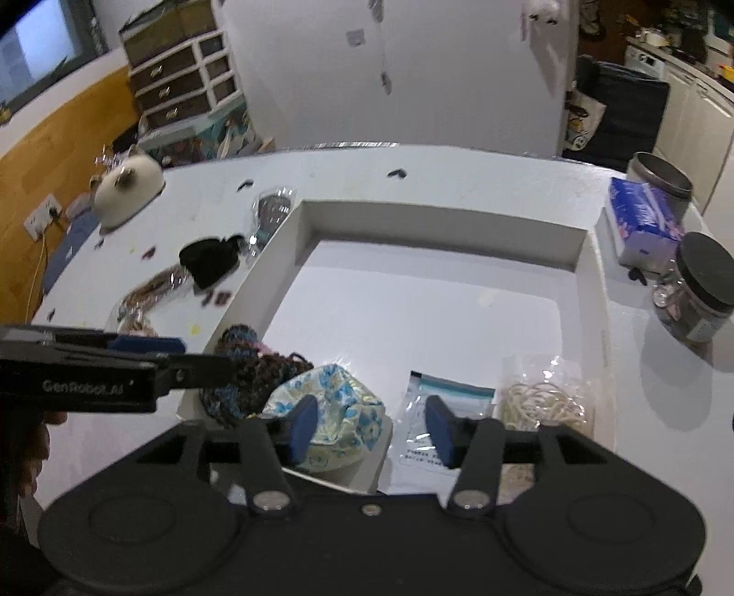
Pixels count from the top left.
What distance is there between the white shallow box near x=441, y=229 and the tissue pack near x=642, y=220?
A. 24 cm
B. 5 cm
C. 11 cm
Answer: A.
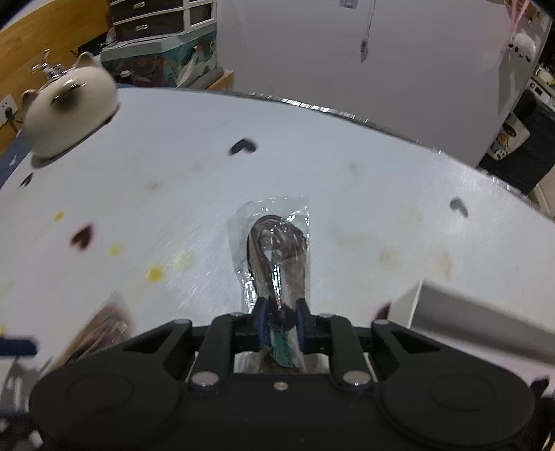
What distance is there between the surface at x=312, y=200 and the white bench near x=347, y=214?
A. 3 cm
B. 2 cm
Answer: A.
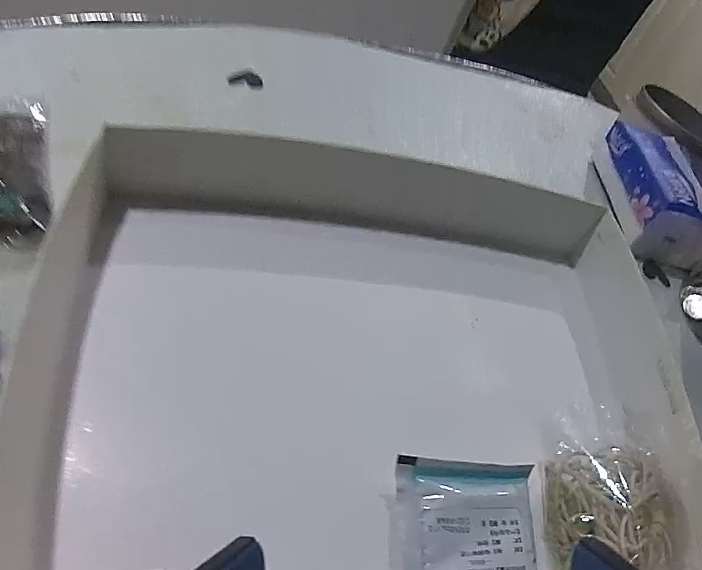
What distance is there between the surface at x=514, y=162 and the surface at x=224, y=293?
A. 73 cm
B. 45 cm
C. 27 cm
Answer: C.
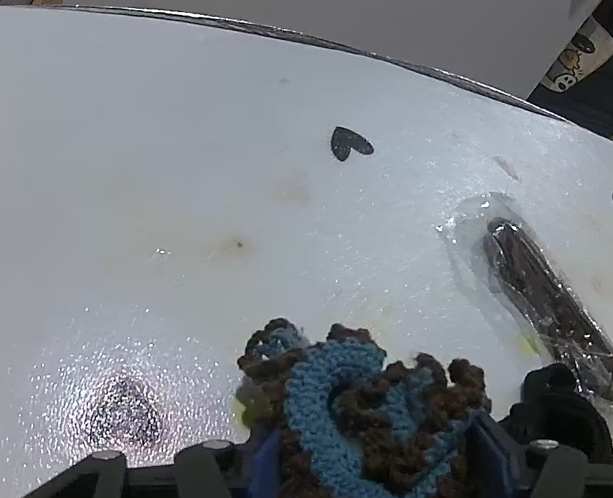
What distance is there between the white table near x=112, y=191 and the surface at x=333, y=452?
A. 53 cm
B. 16 cm
C. 29 cm
Answer: B.
